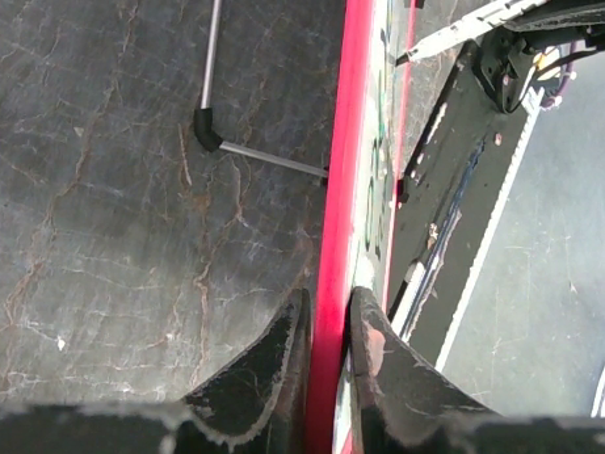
**I'd like the distance from the camera to the spot at pixel (571, 176). In millimetres, please. Number only.**
643

**quick q: the spot at pixel (571, 382) farther from cam than the spot at pixel (121, 169)? (Y/N)**
Y

**Work out how far the spot at pixel (221, 67) is from the camera's viewpoint. In millimetres, please. Number only.**
343

**Tell me the distance from the viewpoint to the spot at pixel (151, 130). In millimetres, please. Number only.**
316

**Depth to the spot at pixel (596, 13), please. In millimetres, please. Number only.**
223

**how far is it the spot at pixel (151, 130) to the spot at pixel (596, 13)
In millimetres, please. Number only.**
224

**Estimate the camera's range to the spot at pixel (292, 228). In millimetres, please. Number only.**
378

